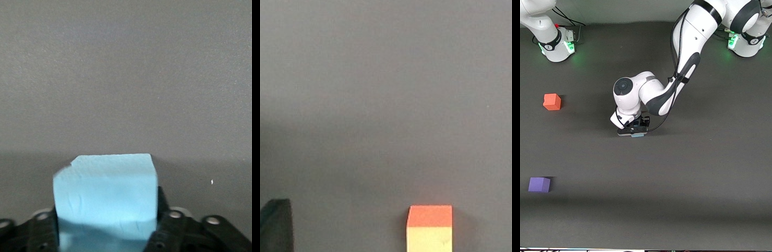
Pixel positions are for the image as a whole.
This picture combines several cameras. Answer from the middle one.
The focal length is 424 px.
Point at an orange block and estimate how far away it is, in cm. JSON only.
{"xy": [431, 237], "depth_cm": 55.6}
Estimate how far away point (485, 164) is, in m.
0.603
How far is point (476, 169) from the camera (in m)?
0.605
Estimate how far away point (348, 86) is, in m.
0.594
